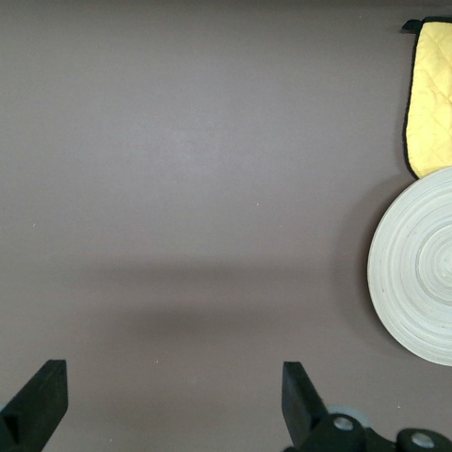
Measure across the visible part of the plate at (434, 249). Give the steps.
True span ≈ 28.0 cm
Opposite edges: (432, 173), (432, 361)
Span in pixels = 361 − 173 = 188 px
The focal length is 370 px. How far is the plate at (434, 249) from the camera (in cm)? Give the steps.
Distance = focal length × true span ÷ span in pixels = 370 × 28.0 ÷ 188 = 55.1 cm
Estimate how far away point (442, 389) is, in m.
0.570
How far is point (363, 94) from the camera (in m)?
0.523
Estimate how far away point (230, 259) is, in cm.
54.8
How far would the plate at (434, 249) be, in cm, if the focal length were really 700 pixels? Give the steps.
Distance = focal length × true span ÷ span in pixels = 700 × 28.0 ÷ 188 = 104.3 cm
